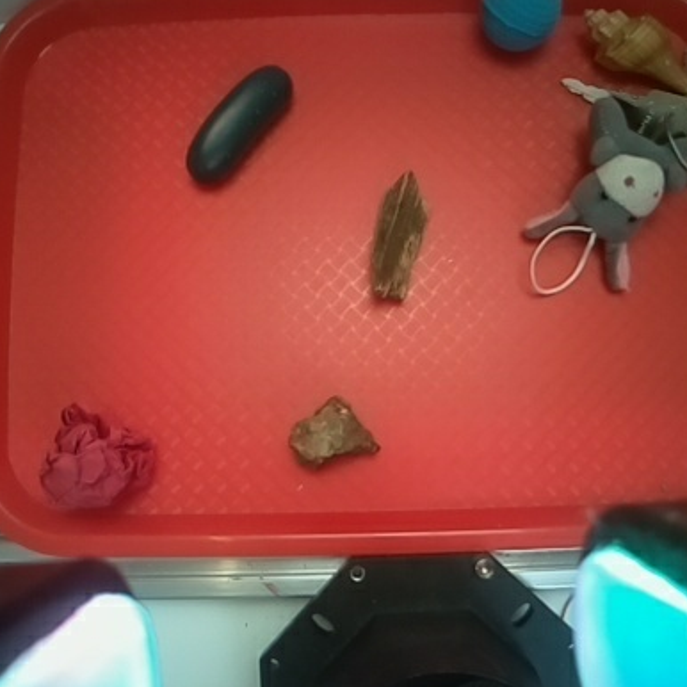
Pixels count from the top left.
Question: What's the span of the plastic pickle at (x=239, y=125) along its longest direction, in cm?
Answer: A ruler laid along the plastic pickle at (x=239, y=125) would read about 7.3 centimetres.

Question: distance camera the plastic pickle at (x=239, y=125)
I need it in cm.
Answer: The z-distance from the camera to the plastic pickle at (x=239, y=125) is 28.7 centimetres.

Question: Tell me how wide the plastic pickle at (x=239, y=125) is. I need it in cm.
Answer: Edge to edge, the plastic pickle at (x=239, y=125) spans 2.6 centimetres.

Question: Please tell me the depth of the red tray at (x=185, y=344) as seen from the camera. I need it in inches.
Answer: The depth of the red tray at (x=185, y=344) is 11.6 inches.

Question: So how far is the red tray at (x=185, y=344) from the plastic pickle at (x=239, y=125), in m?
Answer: The segment joining the red tray at (x=185, y=344) and the plastic pickle at (x=239, y=125) has a length of 0.112 metres.

